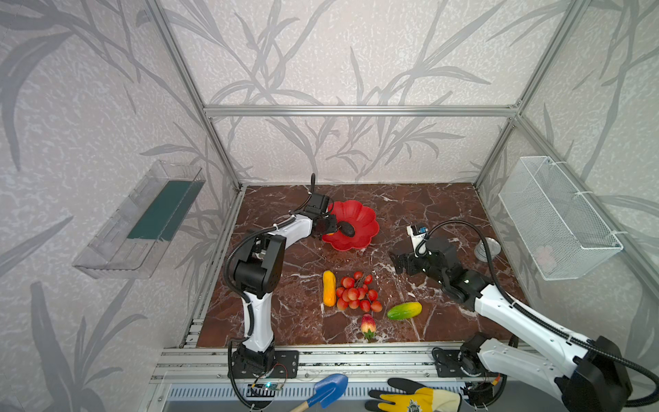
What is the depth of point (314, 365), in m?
0.76
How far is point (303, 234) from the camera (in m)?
0.71
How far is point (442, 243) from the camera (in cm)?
61.4
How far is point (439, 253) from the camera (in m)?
0.60
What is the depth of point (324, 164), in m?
1.19
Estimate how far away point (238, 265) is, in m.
0.55
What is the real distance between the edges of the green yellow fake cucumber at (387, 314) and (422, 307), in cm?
11.9
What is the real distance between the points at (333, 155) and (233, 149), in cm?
43.8
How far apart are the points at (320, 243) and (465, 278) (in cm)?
58.2
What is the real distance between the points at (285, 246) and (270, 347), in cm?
31.3
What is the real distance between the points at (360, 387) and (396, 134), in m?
0.91
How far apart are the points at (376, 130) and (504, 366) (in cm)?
87.2
